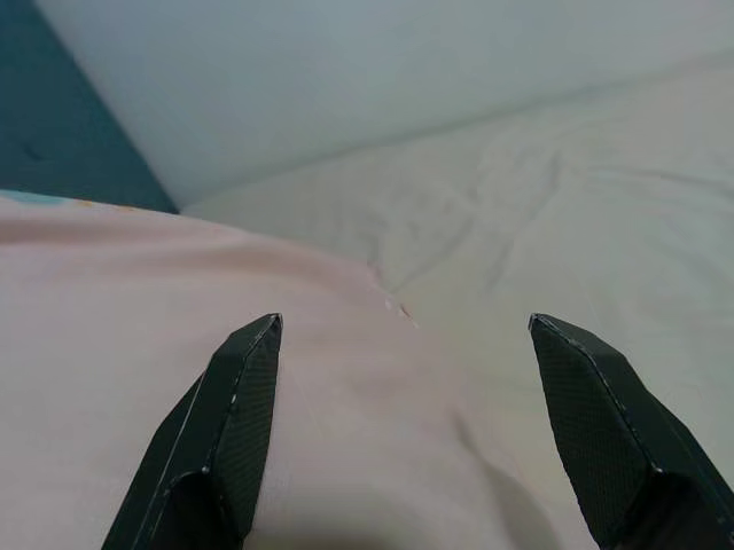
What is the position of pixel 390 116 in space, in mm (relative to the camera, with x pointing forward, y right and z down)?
(889, 48, -299)

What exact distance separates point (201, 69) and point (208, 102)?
0.06 metres

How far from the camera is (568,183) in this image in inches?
25.53

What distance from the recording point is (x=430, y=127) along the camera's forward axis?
903 millimetres

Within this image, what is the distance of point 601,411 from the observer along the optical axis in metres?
0.08

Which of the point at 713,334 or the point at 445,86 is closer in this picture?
the point at 713,334

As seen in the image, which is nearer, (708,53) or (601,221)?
(601,221)

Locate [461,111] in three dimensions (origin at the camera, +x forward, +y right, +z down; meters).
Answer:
(0.889, 0.185, -0.308)

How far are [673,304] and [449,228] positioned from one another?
283 mm

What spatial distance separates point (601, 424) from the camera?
79 millimetres

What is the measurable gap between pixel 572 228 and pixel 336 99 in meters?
0.51

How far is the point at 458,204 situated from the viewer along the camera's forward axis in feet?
2.25

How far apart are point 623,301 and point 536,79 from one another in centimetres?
55.5

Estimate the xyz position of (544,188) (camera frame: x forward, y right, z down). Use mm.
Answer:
(654, 253, -118)

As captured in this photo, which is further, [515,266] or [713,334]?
[515,266]

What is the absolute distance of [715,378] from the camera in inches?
15.27

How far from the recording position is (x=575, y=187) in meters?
0.64

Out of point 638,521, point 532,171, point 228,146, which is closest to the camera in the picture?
point 638,521

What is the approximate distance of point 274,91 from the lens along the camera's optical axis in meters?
0.86

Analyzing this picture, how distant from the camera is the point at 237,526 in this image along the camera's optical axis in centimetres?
7.7

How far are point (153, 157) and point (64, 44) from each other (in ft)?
0.76

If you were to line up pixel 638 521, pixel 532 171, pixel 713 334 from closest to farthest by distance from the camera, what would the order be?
pixel 638 521
pixel 713 334
pixel 532 171

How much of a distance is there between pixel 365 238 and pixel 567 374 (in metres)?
0.60
